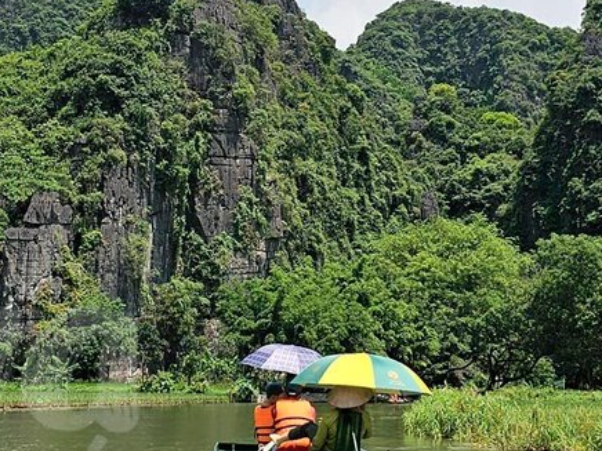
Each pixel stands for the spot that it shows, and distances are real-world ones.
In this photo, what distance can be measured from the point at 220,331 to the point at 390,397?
15.9m

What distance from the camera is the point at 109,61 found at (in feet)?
249

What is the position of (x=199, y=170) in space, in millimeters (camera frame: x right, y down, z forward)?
(-7109, -3854, 78135)

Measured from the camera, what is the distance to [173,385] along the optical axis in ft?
195

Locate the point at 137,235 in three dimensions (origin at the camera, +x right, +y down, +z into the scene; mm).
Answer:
(-10514, 619, 71465)

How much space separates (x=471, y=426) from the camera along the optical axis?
94.2ft

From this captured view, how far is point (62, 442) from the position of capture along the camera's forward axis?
28889mm

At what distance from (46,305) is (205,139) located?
66.5 feet

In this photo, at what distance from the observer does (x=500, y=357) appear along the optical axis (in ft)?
211

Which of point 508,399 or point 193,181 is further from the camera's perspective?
point 193,181

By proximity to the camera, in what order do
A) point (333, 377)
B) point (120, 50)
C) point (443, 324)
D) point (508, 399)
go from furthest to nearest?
1. point (120, 50)
2. point (443, 324)
3. point (508, 399)
4. point (333, 377)

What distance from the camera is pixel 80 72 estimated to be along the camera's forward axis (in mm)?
77010

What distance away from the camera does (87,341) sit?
60713 mm

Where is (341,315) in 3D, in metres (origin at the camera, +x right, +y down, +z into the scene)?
(2.36, 5.28, 66.01)

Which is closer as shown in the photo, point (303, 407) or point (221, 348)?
point (303, 407)

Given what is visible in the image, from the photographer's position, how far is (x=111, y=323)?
6203cm

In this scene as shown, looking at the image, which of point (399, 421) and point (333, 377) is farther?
point (399, 421)

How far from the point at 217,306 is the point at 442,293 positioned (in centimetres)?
1619

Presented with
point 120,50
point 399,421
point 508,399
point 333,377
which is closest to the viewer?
point 333,377

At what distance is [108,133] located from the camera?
72.4m

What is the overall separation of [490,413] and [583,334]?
30.2 m

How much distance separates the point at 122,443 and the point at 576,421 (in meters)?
11.4

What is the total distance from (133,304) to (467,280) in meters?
20.7
